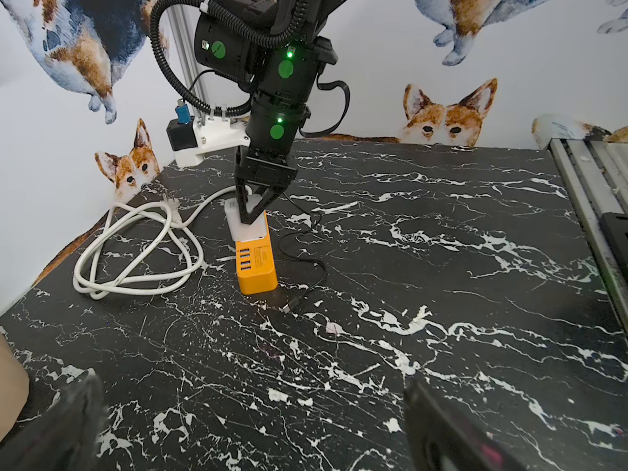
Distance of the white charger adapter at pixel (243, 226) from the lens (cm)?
Approx. 40.7 cm.
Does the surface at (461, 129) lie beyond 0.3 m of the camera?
Yep.
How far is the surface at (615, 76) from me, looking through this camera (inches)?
Approx. 22.1 in.
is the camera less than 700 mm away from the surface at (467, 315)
Yep.
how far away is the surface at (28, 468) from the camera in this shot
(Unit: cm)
Approx. 5.5 cm.
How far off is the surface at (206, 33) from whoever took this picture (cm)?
Approx. 27.3 cm.
